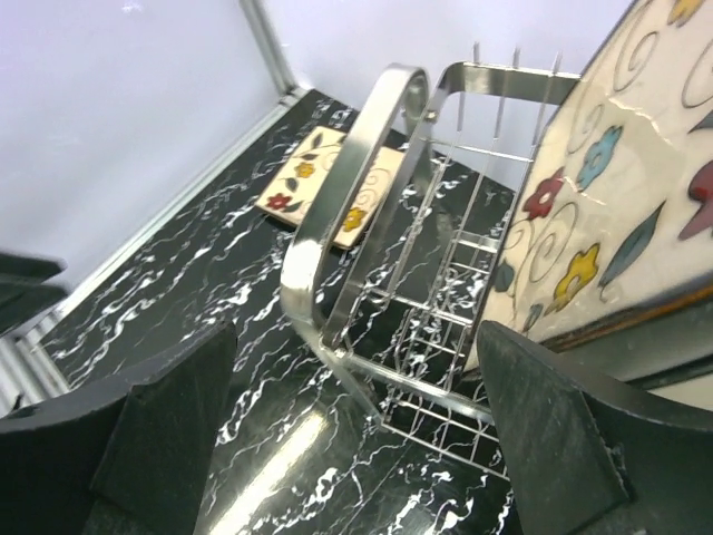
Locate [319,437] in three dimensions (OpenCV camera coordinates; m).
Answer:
(-0.057, 0.224, 0.591)

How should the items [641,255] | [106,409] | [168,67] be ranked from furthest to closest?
[168,67] > [641,255] > [106,409]

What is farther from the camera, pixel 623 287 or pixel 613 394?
pixel 623 287

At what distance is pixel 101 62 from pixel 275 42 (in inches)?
12.74

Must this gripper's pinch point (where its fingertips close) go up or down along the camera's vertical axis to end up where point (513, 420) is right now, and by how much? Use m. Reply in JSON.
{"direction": "down", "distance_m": 0.018}

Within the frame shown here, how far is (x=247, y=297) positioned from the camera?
71.0 cm

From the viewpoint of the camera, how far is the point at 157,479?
8.8 cm

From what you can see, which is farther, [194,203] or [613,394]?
[194,203]

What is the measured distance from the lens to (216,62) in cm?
80.8

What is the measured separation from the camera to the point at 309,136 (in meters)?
0.82

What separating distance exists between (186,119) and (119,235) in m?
0.26

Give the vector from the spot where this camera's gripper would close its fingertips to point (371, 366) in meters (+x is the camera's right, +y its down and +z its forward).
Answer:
(0.008, 0.034, 0.099)

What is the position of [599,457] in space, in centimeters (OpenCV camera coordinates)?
(3.9, 3.0, 7.1)

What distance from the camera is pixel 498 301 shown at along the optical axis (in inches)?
10.48

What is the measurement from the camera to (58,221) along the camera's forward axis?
0.75 metres

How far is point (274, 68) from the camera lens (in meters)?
0.90

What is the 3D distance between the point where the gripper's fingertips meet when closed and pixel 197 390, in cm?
5.7

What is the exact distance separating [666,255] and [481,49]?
50.0 cm

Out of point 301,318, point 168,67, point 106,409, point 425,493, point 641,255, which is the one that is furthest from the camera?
point 168,67

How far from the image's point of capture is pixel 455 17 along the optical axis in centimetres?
52.4

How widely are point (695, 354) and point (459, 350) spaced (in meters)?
0.48

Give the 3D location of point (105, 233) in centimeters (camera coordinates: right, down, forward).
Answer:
(-49.1, -7.4, 83.2)

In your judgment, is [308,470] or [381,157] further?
[381,157]

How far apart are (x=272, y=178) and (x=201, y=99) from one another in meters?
0.21

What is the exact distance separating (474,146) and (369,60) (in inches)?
8.66

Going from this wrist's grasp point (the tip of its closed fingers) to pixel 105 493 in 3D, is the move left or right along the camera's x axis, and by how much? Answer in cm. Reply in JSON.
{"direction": "left", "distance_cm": 4.0}

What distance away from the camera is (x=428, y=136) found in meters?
0.35
